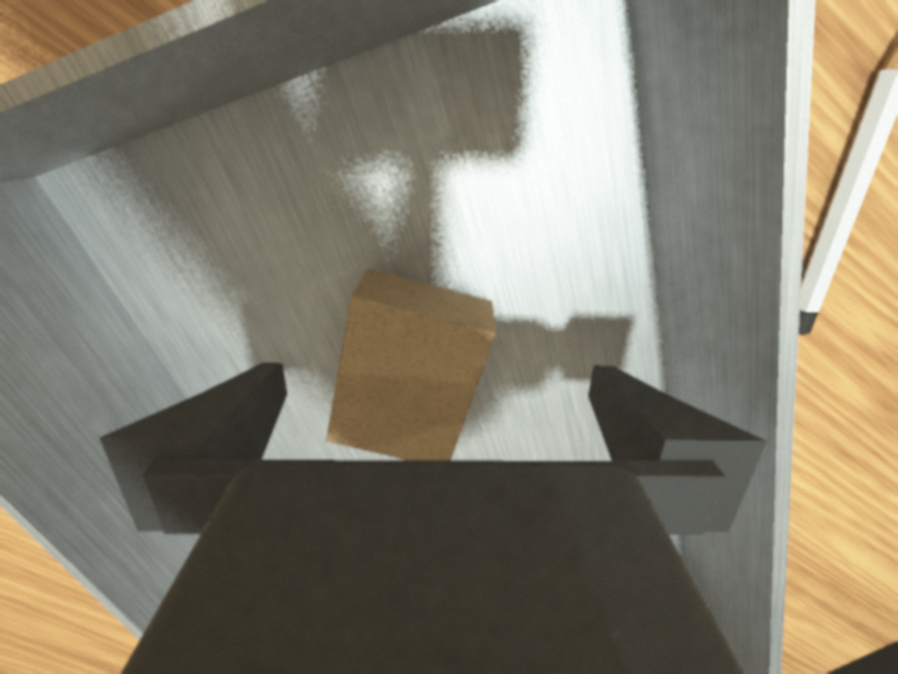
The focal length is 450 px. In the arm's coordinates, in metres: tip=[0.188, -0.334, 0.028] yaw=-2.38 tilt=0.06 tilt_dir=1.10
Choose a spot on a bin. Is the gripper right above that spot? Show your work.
Bin: at (430, 169)
Spot straight below the gripper: (441, 360)
Error right in the picture ~ -0.006 m
Error up in the picture ~ 0.063 m
Picture right, in the arm's axes = (cos(yaw), sin(yaw)) = (cos(-2.38), sin(-2.38)) = (-0.724, -0.690)
Picture up, in the arm's axes = (-sin(yaw), cos(yaw)) = (0.690, -0.724)
Move = error right * picture right + error up * picture up = -0.006 * (-0.724, -0.690) + 0.063 * (0.690, -0.724) = (0.048, -0.041) m
Goal = tip + move = (0.188, -0.334) + (0.048, -0.041) = (0.236, -0.375) m
Length of the move = sqrt(0.048**2 + (-0.041)**2) = 0.063 m
Lined up (within 0.02 m)? 0.063 >= 0.02, so no
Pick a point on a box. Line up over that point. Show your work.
Box: at (409, 367)
Spot straight below the gripper: (441, 360)
Error right in the picture ~ -0.011 m
Error up in the picture ~ -0.003 m
Picture right, in the arm's axes = (cos(yaw), sin(yaw)) = (cos(-2.38), sin(-2.38)) = (-0.724, -0.690)
Picture up, in the arm's axes = (-sin(yaw), cos(yaw)) = (0.690, -0.724)
Move = error right * picture right + error up * picture up = -0.011 * (-0.724, -0.690) + (-0.003) * (0.690, -0.724) = (0.006, 0.010) m
Goal = tip + move = (0.188, -0.334) + (0.006, 0.010) = (0.194, -0.324) m
Length of the move = sqrt(0.006**2 + 0.010**2) = 0.012 m
Lined up before the move (within 0.02 m)? 0.012 < 0.02, so yes
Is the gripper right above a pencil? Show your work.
Pencil: at (849, 191)
Spot straight below the gripper: (441, 360)
Error right in the picture ~ 0.141 m
Error up in the picture ~ 0.059 m
Picture right, in the arm's axes = (cos(yaw), sin(yaw)) = (cos(-2.38), sin(-2.38)) = (-0.724, -0.690)
Picture up, in the arm's axes = (-sin(yaw), cos(yaw)) = (0.690, -0.724)
Move = error right * picture right + error up * picture up = 0.141 * (-0.724, -0.690) + 0.059 * (0.690, -0.724) = (-0.061, -0.140) m
Goal = tip + move = (0.188, -0.334) + (-0.061, -0.140) = (0.127, -0.474) m
Length of the move = sqrt((-0.061)**2 + (-0.140)**2) = 0.153 m
Lined up (within 0.02 m)? 0.153 >= 0.02, so no
